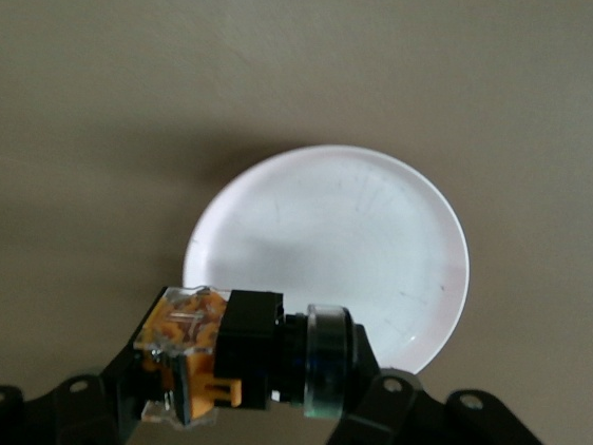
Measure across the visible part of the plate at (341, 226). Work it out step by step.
Actual size ≈ 17.3 cm
Edges: (220, 193), (465, 293)
Apparent size = √((465 − 220)² + (293 − 193)²) = 265 px
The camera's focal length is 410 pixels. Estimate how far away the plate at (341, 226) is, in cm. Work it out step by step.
Distance from the camera = focal length × actual size / apparent size = 410 × 17.3 / 265 = 26.8 cm
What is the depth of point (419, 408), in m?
0.106
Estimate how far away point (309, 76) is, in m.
0.250
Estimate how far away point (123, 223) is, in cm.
26.8
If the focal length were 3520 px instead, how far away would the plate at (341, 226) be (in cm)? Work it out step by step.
Distance from the camera = focal length × actual size / apparent size = 3520 × 17.3 / 265 = 229.8 cm
